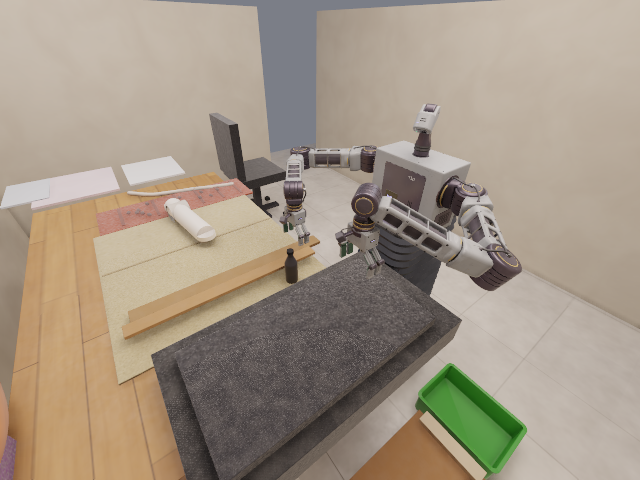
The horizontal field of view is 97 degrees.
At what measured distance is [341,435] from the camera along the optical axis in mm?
822

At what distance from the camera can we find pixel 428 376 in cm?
175.7

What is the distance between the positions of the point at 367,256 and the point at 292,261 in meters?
0.522

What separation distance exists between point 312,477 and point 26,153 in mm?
3341

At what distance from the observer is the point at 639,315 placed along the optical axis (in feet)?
6.672

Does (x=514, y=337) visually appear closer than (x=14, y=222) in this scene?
Yes

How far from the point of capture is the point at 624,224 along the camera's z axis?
1932 mm

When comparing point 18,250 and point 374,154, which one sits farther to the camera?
point 18,250

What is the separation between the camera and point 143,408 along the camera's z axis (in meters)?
0.901

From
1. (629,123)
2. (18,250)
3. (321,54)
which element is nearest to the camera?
(629,123)

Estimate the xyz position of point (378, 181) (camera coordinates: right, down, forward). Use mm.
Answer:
(268, -268, 1306)

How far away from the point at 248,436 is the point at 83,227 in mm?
1693

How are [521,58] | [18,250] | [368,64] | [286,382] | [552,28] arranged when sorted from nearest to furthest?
1. [286,382]
2. [552,28]
3. [521,58]
4. [18,250]
5. [368,64]

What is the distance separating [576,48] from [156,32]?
3.304 metres

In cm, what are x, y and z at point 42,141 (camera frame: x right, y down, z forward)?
(-244.0, -86.6, 250.4)

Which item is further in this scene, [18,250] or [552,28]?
[18,250]

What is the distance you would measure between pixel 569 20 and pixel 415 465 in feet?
8.882

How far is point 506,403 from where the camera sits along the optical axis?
5.362ft

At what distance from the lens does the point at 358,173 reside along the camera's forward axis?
3.906 metres

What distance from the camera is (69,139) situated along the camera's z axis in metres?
2.604

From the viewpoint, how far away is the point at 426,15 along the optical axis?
2.491 meters

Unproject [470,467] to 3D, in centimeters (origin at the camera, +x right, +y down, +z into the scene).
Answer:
(63.6, 96.2, 120.5)

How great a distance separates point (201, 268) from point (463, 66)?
259.6 centimetres
